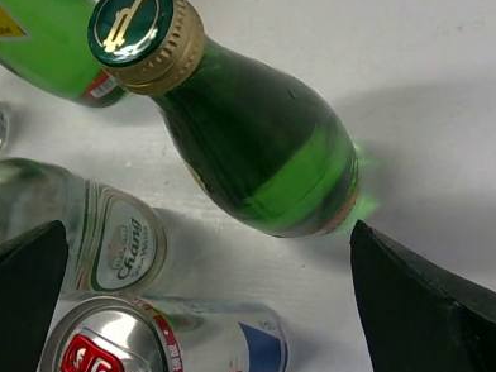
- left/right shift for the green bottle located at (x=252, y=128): 0.6 inches to the right
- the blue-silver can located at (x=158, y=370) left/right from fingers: 0.6 inches to the left
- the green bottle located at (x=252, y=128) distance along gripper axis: 1.3 inches
